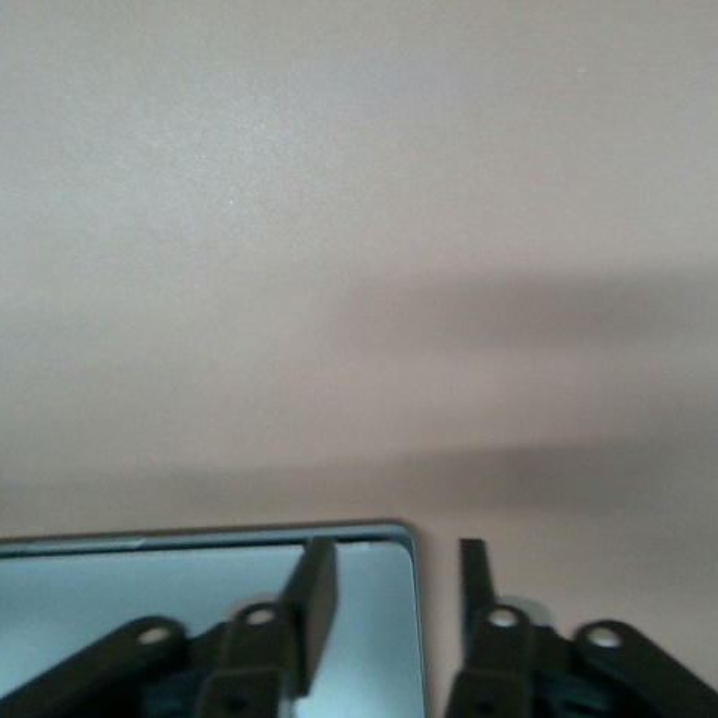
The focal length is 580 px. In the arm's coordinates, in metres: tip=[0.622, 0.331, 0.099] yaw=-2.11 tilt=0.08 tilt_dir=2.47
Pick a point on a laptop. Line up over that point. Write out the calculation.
Laptop: at (106, 597)
Where the gripper would land: (414, 447)
Gap right in the picture ~ -0.147 m
Gap up in the picture ~ -0.072 m
Picture right, in the arm's axes = (cos(yaw), sin(yaw)) = (cos(-2.11), sin(-2.11)) = (-0.513, -0.858)
Picture up, in the arm's axes = (-sin(yaw), cos(yaw)) = (0.858, -0.513)
Move = gap right * picture right + gap up * picture up = -0.147 * (-0.513, -0.858) + (-0.072) * (0.858, -0.513) = (0.014, 0.163) m
New position = tip + move = (0.622, 0.331) + (0.014, 0.163) = (0.636, 0.494) m
Length of the move = sqrt(0.014**2 + 0.163**2) = 0.164 m
Lined up to begin with (within 0.02 m)? 0.164 >= 0.02, so no
